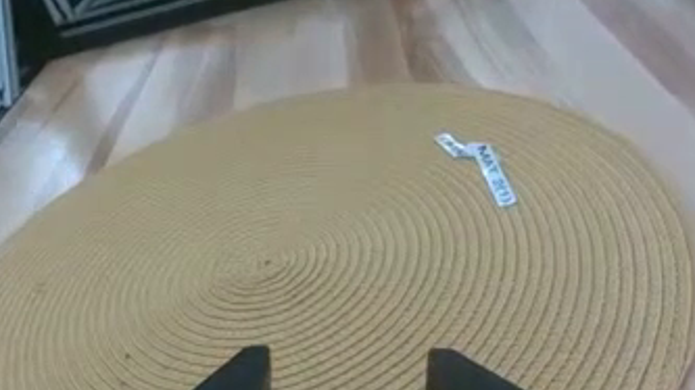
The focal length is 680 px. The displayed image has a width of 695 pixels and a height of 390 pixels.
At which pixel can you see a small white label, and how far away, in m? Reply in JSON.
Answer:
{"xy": [495, 176], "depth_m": 0.357}

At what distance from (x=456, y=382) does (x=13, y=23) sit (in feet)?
2.385

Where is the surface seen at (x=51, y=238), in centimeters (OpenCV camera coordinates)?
(-18.1, 2.6, 39.9)

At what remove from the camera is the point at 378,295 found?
298mm

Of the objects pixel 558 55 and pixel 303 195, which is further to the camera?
pixel 558 55

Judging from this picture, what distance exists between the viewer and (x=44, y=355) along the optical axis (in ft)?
1.009

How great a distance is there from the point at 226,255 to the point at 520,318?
0.152 metres

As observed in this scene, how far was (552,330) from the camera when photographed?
26.3 centimetres

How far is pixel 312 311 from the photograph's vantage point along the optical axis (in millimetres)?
299

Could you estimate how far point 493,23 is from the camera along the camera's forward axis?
20.81 inches

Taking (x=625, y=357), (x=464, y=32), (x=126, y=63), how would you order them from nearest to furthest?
(x=625, y=357), (x=464, y=32), (x=126, y=63)

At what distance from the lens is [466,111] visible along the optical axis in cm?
42.0

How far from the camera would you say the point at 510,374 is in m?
0.248

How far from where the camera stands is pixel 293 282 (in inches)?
12.54

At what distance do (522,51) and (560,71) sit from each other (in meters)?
0.046

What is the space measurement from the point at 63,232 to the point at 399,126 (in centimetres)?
21.5

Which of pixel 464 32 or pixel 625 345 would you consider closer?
pixel 625 345

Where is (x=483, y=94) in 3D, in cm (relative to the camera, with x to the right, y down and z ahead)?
(8.2, -6.0, 43.3)
